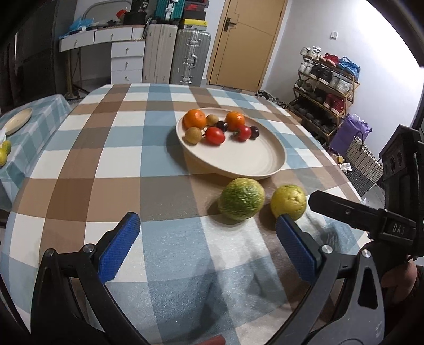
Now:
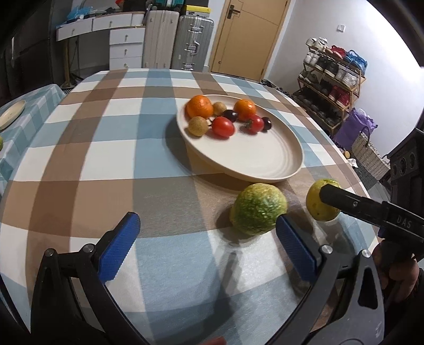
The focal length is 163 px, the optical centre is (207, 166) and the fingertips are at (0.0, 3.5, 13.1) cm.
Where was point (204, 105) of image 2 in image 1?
[199, 117]
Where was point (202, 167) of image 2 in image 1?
[197, 168]
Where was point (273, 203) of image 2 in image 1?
[251, 191]
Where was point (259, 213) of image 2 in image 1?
[239, 199]
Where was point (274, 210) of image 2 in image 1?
[252, 196]
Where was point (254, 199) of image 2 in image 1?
[236, 188]
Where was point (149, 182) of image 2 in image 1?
[153, 179]
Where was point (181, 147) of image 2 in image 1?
[179, 152]
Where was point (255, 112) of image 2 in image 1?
[243, 122]
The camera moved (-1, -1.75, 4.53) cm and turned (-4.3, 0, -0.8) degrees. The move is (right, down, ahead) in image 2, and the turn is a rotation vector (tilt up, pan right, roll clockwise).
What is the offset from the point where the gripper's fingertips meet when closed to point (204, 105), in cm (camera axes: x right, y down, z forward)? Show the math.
In image 1: (199, 117)
Lens distortion: small
Without the rotation = (199, 117) rotated by (4.3, 0, 0.8) degrees = (200, 103)
Disparity in x = 200 - 204 = -4 px, too small to triangulate
Estimated depth ≈ 25.8 cm
Right of the camera ≈ -0.5 cm
Down from the camera ≈ -10.0 cm
From the fingertips = (right, down, depth) - fingertips = (-0.5, -10.0, 25.8) - (0.0, 3.5, 13.1) = (-0.5, -13.5, 12.7) cm
If I closed now, would that point be between the fingertips? no
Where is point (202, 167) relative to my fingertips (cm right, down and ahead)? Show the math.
In image 1: (197, 168)
Lens distortion: small
Without the rotation = (197, 168) rotated by (4.3, 0, 0.8) degrees = (197, 156)
Disparity in y = 156 - 167 = -11 px
Pixels from centre = 156 - 166 = -10 px
Depth = (focal length * move down - pixels from centre * move ahead) / disparity = (163 * (-1.75) - (-10) * 4.53) / (-11) = (-285.25 - (-45.3)) / (-11) = -239.95 / (-11) = 21.8 cm
Right of the camera = (x - centre x) * depth / focal length = (202 - 207) * 21.8 / 163 = -0.7 cm
Down from the camera = (y - centre y) * depth / focal length = (167 - 166) * 21.8 / 163 = 0.1 cm
From the fingertips = (right, down, depth) - fingertips = (-0.7, 0.1, 21.8) - (0.0, 3.5, 13.1) = (-0.7, -3.4, 8.7) cm
If I closed now, would that point be between the fingertips? no
